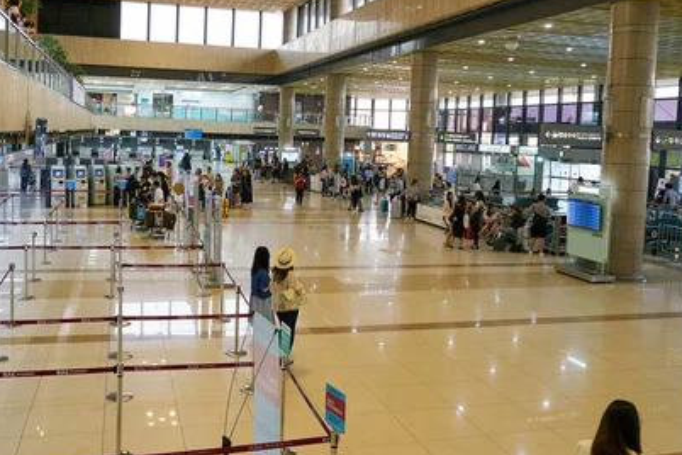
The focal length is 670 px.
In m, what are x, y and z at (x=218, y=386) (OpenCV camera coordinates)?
(-1.35, 1.73, 7.39)

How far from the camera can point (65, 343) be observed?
28.3 ft

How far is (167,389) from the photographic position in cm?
720

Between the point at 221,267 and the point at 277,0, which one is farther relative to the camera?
the point at 277,0

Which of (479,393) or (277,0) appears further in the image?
(277,0)

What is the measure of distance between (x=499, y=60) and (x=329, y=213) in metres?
8.87

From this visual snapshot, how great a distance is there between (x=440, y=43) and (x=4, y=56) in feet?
46.2

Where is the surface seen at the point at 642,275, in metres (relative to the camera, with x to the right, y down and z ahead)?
(6.45, 1.02, 14.70)

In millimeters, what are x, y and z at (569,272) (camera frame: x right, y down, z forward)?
(4908, 950, 14688)

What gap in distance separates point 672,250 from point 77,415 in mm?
16296

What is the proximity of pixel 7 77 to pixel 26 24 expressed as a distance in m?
9.14

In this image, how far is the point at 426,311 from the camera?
36.3 feet

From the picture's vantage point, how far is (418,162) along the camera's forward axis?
23.7 metres

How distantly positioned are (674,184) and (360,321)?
77.3 feet

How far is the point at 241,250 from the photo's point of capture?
16108mm

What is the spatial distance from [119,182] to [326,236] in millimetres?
9677

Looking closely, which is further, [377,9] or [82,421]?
[377,9]

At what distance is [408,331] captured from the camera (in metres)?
9.84

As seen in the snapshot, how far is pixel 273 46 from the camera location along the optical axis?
41677 millimetres

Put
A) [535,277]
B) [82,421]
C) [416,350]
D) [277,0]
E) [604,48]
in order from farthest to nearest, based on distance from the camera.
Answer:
[277,0] → [604,48] → [535,277] → [416,350] → [82,421]

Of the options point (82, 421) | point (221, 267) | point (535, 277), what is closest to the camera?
point (82, 421)

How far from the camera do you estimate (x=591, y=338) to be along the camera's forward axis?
9952 mm

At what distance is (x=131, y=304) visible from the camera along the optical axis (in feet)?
34.7
